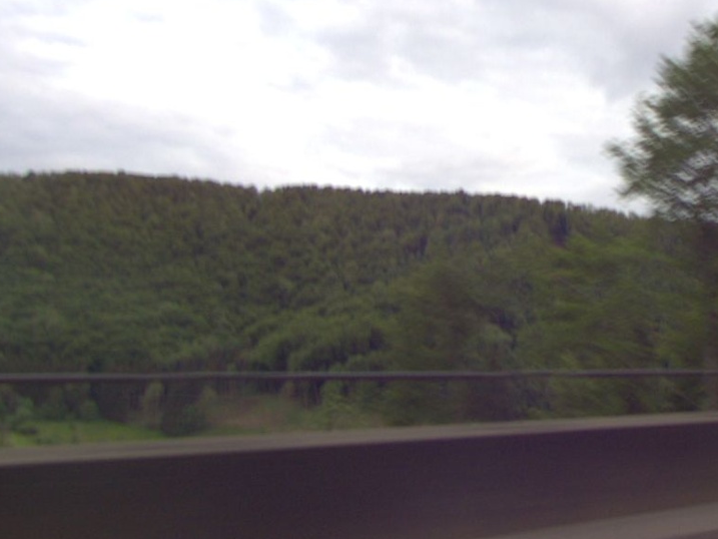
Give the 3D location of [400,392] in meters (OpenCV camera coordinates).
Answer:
(2.58, 7.09, 59.68)

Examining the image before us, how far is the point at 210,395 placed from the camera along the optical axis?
19.2 ft

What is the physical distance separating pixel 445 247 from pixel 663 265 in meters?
13.3

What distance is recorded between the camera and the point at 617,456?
7.35 metres

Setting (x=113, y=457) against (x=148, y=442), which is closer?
(x=113, y=457)

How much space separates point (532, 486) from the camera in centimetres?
687

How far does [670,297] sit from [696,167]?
635 cm

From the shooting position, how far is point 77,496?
17.2ft

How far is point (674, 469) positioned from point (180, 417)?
416 centimetres

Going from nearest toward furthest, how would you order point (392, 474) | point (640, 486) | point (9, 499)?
1. point (9, 499)
2. point (392, 474)
3. point (640, 486)

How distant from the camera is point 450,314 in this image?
55.6 meters

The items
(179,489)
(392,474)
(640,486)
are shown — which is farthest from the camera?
(640,486)

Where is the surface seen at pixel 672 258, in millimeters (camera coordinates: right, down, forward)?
(14553, -521, 44789)

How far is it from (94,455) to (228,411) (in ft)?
2.72

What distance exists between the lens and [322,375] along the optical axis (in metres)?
6.23

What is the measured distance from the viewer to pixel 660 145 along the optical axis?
4675cm

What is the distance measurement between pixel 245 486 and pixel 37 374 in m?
1.25

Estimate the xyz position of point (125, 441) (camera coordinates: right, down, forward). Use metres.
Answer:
(-1.29, 0.94, 5.80)

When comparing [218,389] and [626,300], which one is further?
[626,300]

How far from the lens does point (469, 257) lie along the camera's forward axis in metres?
57.5

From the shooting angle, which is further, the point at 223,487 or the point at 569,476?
the point at 569,476

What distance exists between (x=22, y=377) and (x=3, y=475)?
494mm

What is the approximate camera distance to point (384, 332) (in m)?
55.3
